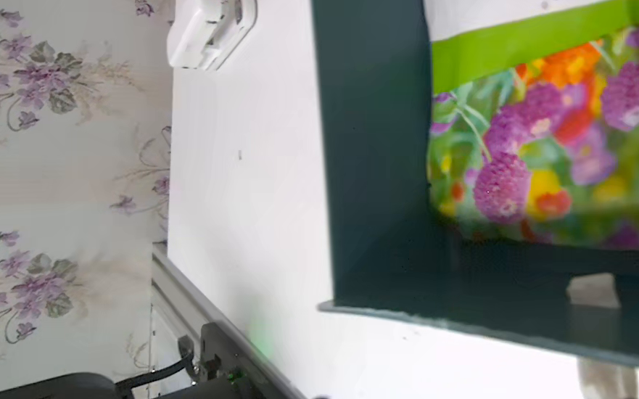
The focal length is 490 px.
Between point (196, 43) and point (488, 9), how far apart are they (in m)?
0.297

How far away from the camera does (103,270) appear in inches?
25.85

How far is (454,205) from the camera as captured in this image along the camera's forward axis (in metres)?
0.185

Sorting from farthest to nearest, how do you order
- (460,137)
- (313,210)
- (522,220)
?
(313,210)
(460,137)
(522,220)

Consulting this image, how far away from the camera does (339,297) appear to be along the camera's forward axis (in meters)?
0.177

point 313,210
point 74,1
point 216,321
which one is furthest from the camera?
point 74,1

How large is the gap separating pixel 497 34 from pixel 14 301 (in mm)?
608

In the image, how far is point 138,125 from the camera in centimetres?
64.3

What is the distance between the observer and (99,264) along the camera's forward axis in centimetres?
65.4

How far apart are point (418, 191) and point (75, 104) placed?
51.9 centimetres

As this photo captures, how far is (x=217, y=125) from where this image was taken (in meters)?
0.461

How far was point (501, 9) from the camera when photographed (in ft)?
0.516

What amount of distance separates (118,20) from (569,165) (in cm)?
58.7

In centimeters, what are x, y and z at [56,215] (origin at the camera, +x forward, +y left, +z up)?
(62.9, 26.4, -1.1)

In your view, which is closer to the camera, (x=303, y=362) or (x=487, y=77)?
(x=487, y=77)

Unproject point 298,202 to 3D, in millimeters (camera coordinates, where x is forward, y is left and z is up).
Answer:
(335, 9, -1)

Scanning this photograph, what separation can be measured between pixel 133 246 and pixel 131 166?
0.088 meters

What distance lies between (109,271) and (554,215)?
0.599 metres

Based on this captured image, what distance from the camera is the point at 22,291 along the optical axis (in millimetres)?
630

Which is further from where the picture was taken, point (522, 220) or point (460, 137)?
point (460, 137)

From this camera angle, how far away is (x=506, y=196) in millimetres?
160

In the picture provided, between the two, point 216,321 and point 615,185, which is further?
point 216,321

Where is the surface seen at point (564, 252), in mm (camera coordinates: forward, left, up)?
(153, -83, -18)
